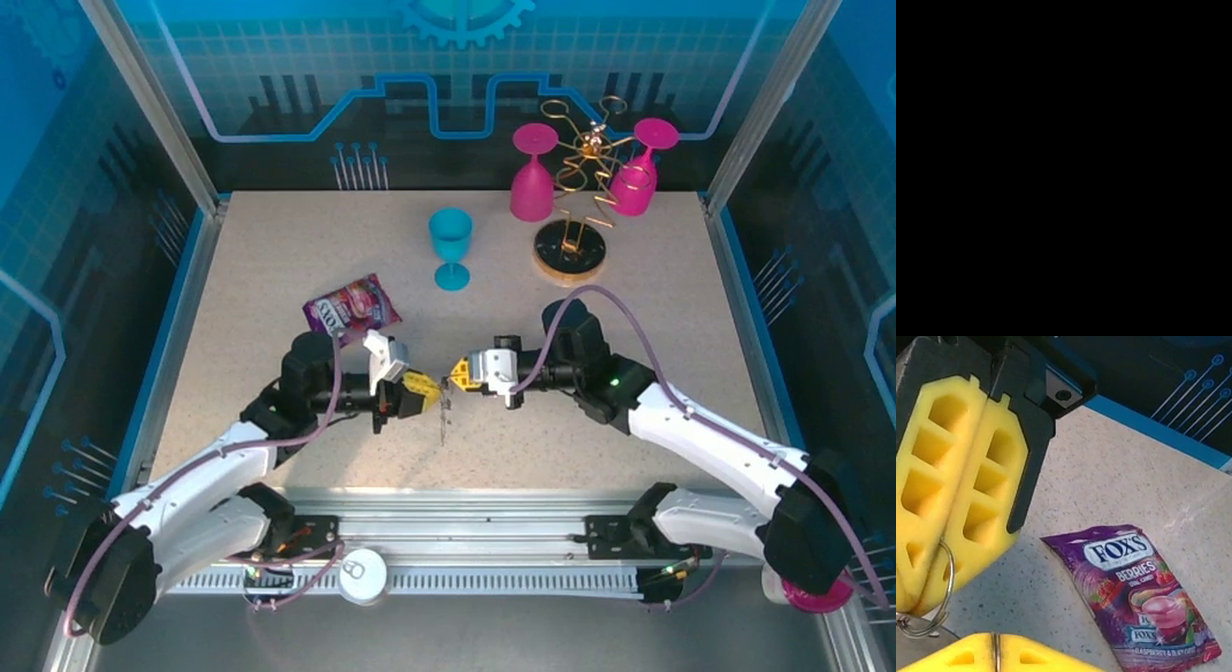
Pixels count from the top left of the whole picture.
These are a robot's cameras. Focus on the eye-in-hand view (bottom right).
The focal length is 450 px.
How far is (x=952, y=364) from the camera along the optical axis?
11.8cm

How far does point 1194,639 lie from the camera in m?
0.451

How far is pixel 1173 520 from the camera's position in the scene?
2.030 ft

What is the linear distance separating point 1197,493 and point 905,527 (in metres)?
0.644

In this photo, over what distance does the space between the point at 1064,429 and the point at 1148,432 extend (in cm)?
21.0

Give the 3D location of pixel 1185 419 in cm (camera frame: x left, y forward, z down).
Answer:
(-20.7, 81.7, -14.7)

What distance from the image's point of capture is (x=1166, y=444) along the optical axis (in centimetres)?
77.8

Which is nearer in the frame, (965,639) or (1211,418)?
(965,639)

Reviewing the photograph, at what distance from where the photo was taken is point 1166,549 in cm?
57.0

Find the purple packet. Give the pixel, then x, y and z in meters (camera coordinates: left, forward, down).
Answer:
[1134,603], at (-0.064, 0.433, 0.092)

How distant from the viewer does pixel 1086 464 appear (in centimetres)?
59.1

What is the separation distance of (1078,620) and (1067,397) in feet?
0.940

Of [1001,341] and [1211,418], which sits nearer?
[1001,341]

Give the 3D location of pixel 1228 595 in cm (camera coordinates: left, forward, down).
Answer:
(-19.5, 58.0, 11.0)

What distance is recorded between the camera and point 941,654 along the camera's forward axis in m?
0.080

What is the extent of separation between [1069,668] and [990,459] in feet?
0.242

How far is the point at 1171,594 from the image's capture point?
0.467 m
